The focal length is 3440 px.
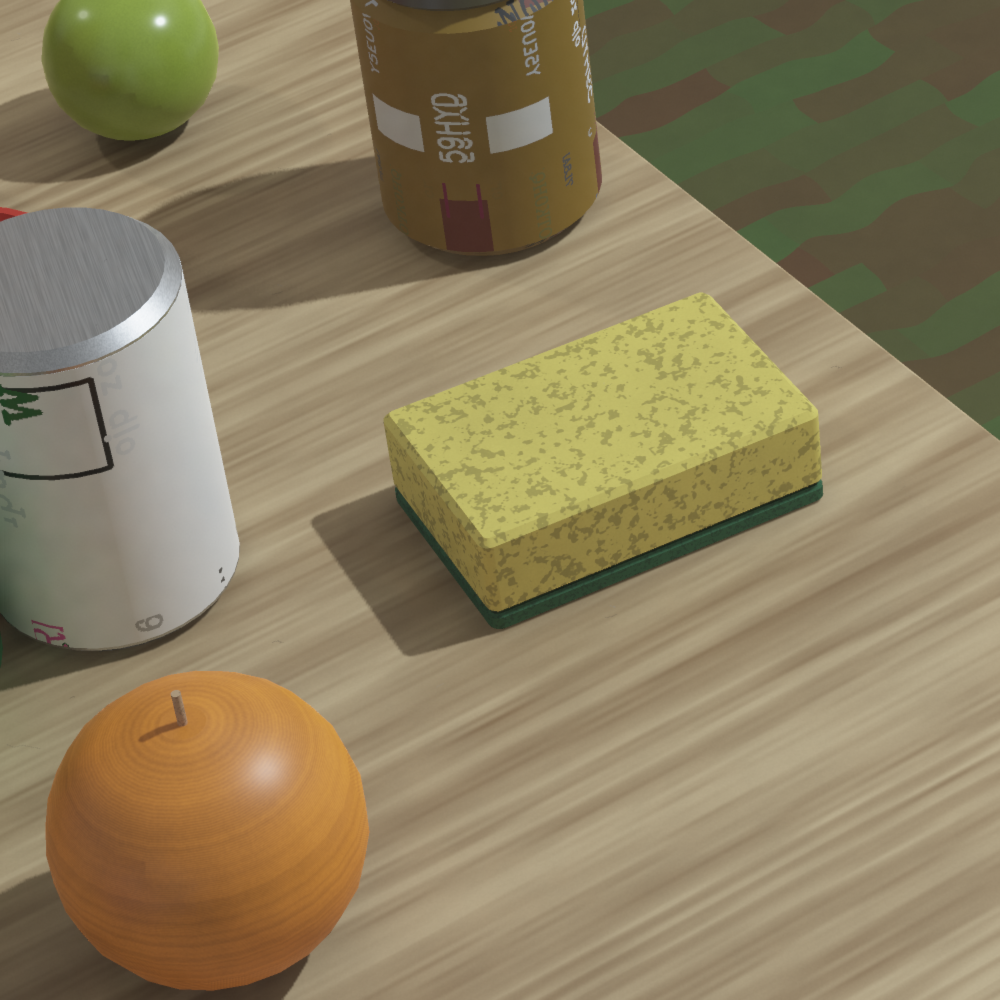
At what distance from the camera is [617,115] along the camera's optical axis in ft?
9.103

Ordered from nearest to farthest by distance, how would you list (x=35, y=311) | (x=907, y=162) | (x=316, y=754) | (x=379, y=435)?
(x=316, y=754), (x=35, y=311), (x=379, y=435), (x=907, y=162)

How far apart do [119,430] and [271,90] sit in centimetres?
29.6

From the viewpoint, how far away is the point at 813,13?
285.7 cm

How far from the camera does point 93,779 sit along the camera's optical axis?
0.854m

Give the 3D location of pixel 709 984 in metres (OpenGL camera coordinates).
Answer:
(0.053, -0.123, -0.873)

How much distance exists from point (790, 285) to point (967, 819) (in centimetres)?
24.0

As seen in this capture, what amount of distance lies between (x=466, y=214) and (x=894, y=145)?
5.385ft

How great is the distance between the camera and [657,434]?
988mm

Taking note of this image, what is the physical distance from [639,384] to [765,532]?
5.7 cm

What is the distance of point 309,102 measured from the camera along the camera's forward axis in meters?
1.200

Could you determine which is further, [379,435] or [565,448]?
[379,435]

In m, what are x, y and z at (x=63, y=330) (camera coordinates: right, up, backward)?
(-0.118, 0.046, -0.929)

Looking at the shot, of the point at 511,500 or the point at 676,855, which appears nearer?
the point at 676,855

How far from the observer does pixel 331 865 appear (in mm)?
857

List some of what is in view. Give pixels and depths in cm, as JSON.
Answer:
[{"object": "sponge", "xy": [603, 458], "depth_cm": 98.3}]

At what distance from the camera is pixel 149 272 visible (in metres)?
0.945

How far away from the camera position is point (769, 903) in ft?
2.925
